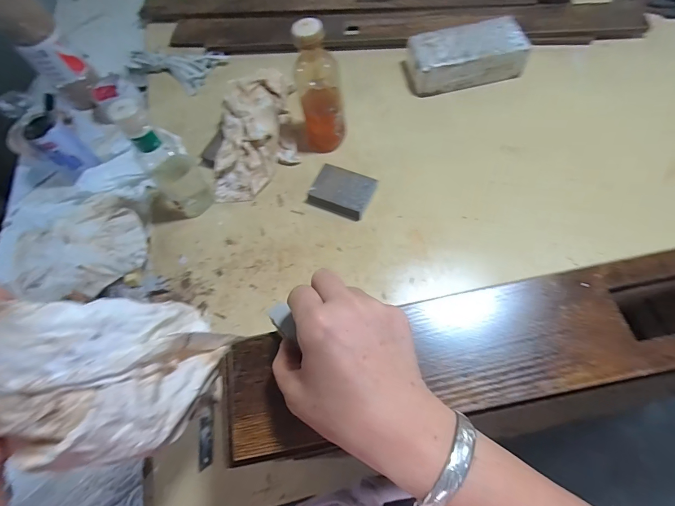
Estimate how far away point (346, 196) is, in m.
0.553
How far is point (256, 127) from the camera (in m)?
0.556
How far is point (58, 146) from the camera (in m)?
0.577
